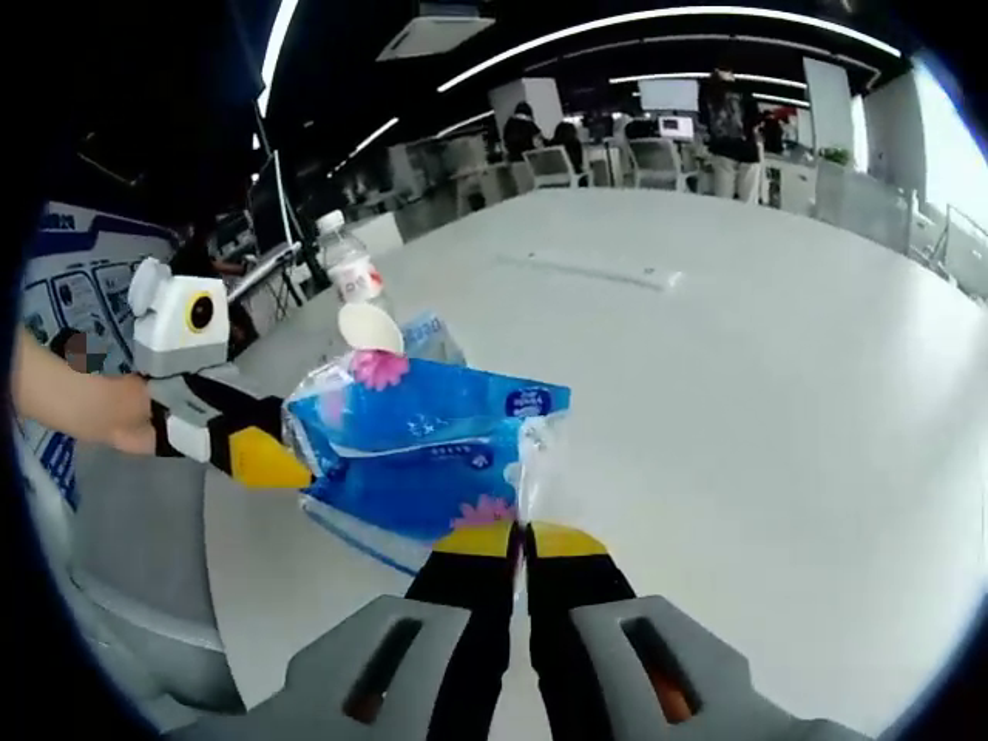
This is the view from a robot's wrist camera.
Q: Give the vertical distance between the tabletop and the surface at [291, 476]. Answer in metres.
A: 0.09 meters
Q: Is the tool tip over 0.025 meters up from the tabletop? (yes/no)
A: yes
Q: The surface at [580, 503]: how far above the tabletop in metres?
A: 0.00 meters
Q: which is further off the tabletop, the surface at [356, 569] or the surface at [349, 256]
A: the surface at [349, 256]
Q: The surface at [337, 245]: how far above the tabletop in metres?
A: 0.14 meters
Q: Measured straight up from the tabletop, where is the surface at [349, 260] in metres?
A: 0.12 meters
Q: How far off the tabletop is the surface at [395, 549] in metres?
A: 0.05 meters
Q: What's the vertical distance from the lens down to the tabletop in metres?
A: 0.18 meters
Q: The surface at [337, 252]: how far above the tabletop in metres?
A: 0.13 meters
